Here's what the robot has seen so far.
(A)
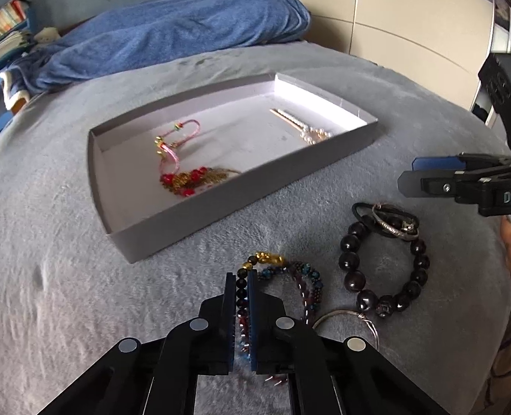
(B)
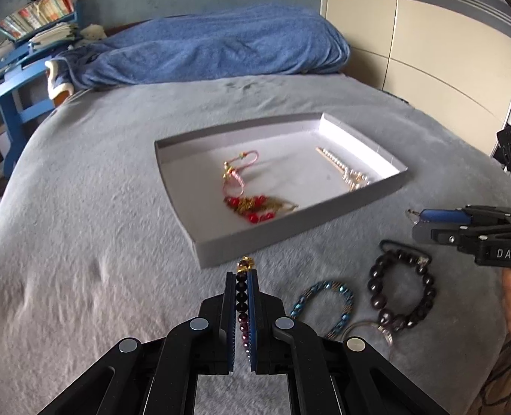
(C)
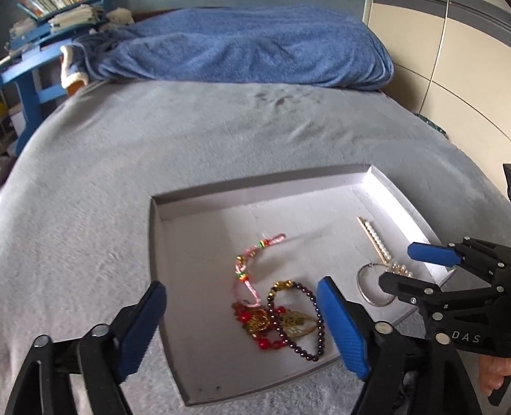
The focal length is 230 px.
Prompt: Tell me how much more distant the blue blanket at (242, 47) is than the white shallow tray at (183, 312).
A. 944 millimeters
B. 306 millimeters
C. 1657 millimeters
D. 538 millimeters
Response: D. 538 millimeters

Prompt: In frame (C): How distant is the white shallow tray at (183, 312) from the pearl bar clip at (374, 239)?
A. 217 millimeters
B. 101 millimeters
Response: A. 217 millimeters

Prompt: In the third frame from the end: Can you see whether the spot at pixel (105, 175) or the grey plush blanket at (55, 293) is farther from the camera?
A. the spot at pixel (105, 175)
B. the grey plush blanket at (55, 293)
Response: A. the spot at pixel (105, 175)

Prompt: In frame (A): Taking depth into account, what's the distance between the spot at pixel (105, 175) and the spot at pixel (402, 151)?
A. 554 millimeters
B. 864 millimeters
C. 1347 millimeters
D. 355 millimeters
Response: D. 355 millimeters

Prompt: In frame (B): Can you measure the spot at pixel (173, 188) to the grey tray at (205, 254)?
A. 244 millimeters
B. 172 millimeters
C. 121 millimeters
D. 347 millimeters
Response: C. 121 millimeters

